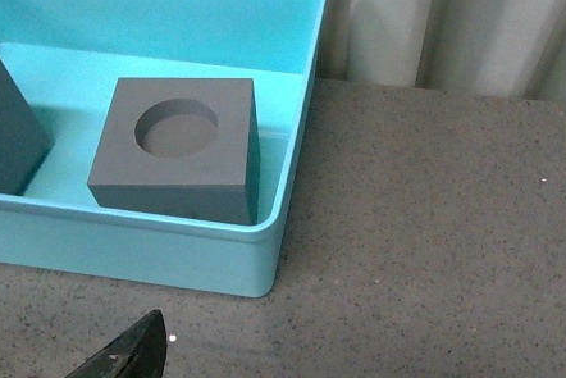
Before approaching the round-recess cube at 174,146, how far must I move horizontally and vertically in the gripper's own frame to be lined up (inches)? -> Move 4.0 inches to the left and 2.2 inches down.
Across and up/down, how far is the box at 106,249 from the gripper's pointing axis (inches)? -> The in-plane displacement from the gripper axis to the box at 106,249 amounts to 5.2 inches to the left and 3.8 inches down.
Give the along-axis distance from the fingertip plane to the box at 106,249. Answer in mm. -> 165 millimeters in the pointing direction.
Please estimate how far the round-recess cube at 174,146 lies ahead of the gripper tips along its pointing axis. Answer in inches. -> Roughly 8.6 inches ahead of the tips.
